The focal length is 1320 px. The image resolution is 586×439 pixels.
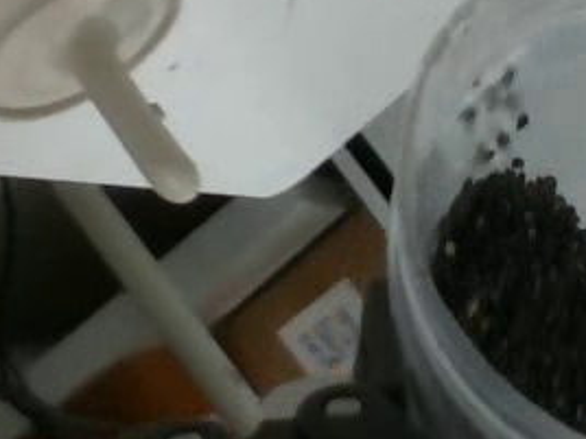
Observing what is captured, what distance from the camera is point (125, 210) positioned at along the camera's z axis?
1.524 meters

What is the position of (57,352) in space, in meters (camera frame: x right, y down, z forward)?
(-0.242, 0.138, 1.410)

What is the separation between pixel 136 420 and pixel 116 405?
27mm

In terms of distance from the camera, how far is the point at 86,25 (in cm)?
38.1

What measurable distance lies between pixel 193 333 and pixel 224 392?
0.223ft

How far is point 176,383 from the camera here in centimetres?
139.0

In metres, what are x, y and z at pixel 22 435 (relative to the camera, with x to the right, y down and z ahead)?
(-0.274, 0.221, 1.403)

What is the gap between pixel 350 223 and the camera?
1.479m

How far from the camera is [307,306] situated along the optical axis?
1.500 meters

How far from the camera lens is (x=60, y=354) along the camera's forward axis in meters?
1.413

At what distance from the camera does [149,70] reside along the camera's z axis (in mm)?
636

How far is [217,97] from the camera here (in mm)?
715

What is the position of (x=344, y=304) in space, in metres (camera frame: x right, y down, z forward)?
(0.057, 0.096, 1.480)

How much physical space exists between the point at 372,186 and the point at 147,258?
317mm

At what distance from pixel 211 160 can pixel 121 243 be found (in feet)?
1.819

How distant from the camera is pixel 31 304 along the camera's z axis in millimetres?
1513
